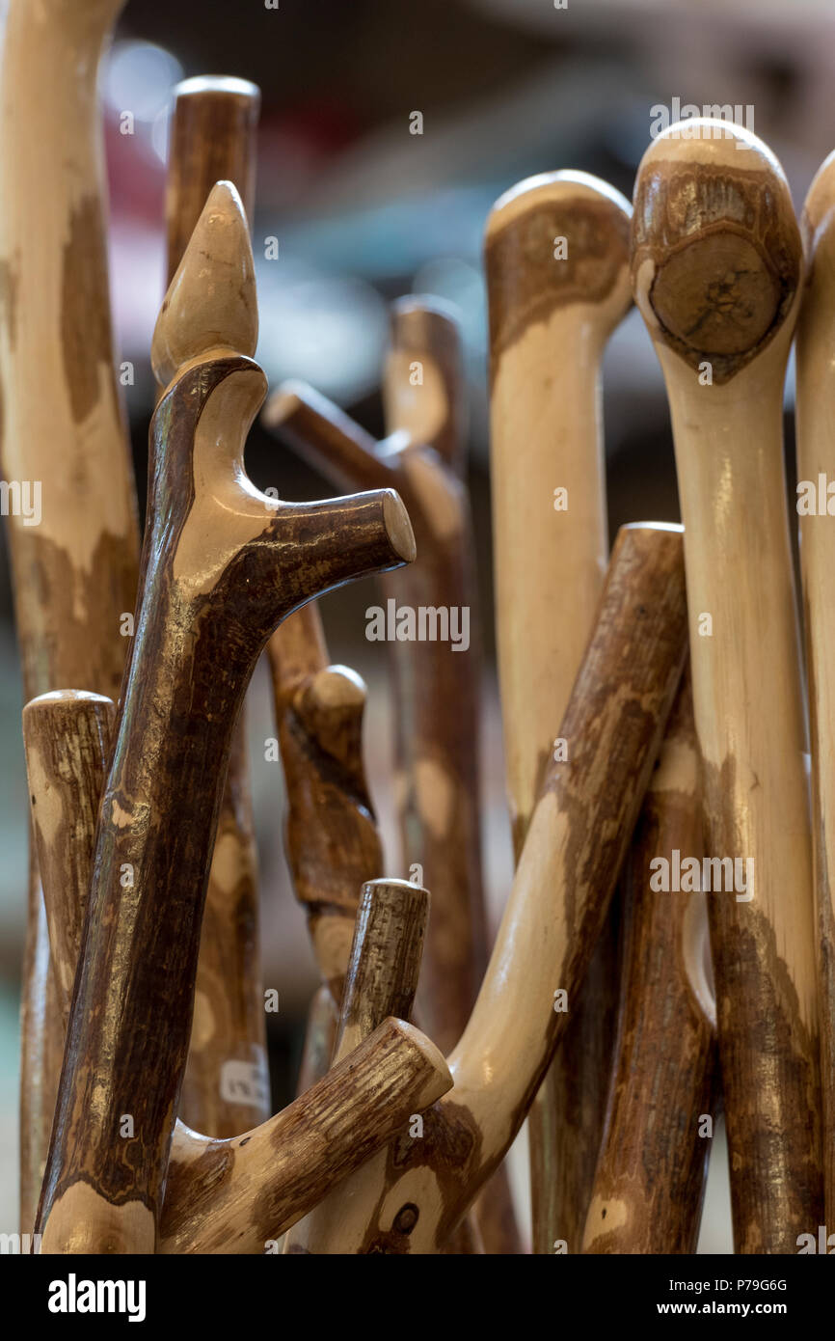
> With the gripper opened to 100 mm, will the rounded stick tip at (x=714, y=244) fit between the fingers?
Yep
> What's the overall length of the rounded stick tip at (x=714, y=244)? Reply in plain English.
It's 63 mm long.
